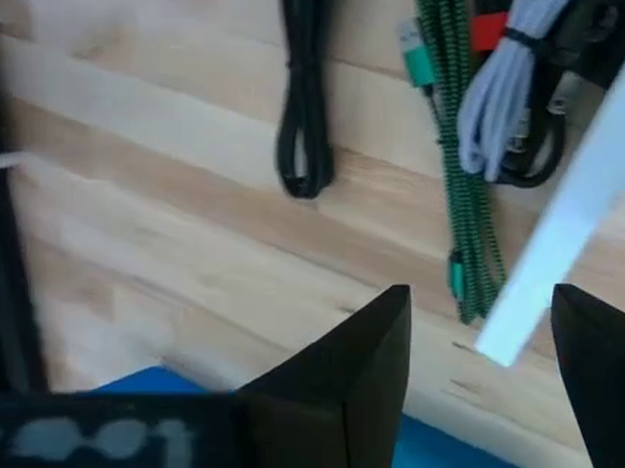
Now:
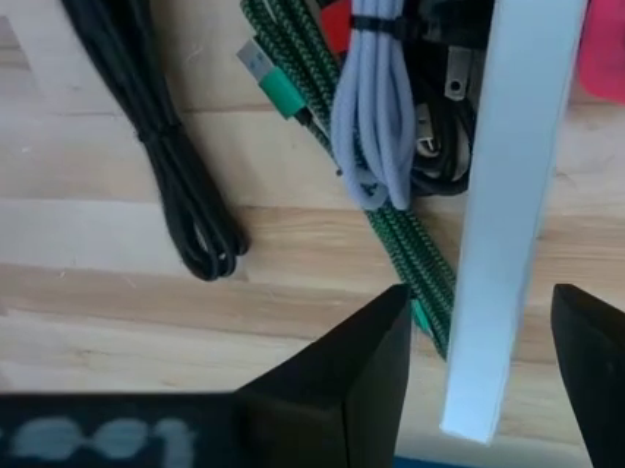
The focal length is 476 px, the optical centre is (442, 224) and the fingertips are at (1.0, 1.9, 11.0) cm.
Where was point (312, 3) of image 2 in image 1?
[471, 8]
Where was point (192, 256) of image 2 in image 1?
[286, 175]
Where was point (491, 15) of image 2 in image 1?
out of view
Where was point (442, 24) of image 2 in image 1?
[579, 53]
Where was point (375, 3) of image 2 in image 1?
[528, 23]
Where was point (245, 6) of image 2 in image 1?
out of view
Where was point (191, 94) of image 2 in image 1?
[338, 45]
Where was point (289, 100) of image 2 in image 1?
[422, 73]
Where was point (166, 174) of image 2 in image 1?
[295, 100]
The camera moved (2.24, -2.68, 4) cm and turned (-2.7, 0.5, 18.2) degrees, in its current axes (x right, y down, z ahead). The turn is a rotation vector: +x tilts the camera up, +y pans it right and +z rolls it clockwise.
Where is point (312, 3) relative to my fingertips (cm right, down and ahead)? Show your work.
Match in image 1: (471, 8)
Lens distortion: small
Corrected for the turn = (471, 8) rotated by (2.7, -0.5, -18.2) degrees = (393, -17)
Disparity in x = 393 − 312 = 81 px
Pixels from centre = 393 − 442 = -49 px
Depth = (focal length × move right − pixels from centre × move ahead) ÷ disparity = (476 × 2.24 − (-49) × 4) ÷ 81 = (1066.24 − (-196)) ÷ 81 = 1262.24 ÷ 81 = 15.6 cm
Right of the camera = (x − centre x) × depth ÷ focal length = (312 − 442) × 15.6 ÷ 476 = -4.3 cm
Down from the camera = (y − centre y) × depth ÷ focal length = (3 − 224) × 15.6 ÷ 476 = -7.2 cm
Offset = (right, down, depth) − fingertips = (-4.3, -7.2, 15.6) − (1.0, 1.9, 11.0) = (-5.3, -9.1, 4.6) cm
If I closed now, would that point be between the fingertips? no
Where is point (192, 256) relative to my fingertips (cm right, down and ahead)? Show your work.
Match in image 1: (286, 175)
Lens distortion: small
Corrected for the turn = (286, 175) rotated by (2.7, -0.5, -18.2) degrees = (270, 205)
Disparity in x = 270 − 192 = 78 px
Pixels from centre = 270 − 442 = -172 px
Depth = (focal length × move right − pixels from centre × move ahead) ÷ disparity = (476 × 2.24 − (-172) × 4) ÷ 78 = (1066.24 − (-688)) ÷ 78 = 1754.24 ÷ 78 = 22.5 cm
Right of the camera ≈ -11.9 cm
Down from the camera ≈ 1.6 cm
Offset = (right, down, depth) − fingertips = (-11.9, 1.6, 22.5) − (1.0, 1.9, 11.0) = (-12.9, -0.3, 11.5) cm
If I closed now, would that point be between the fingertips? no
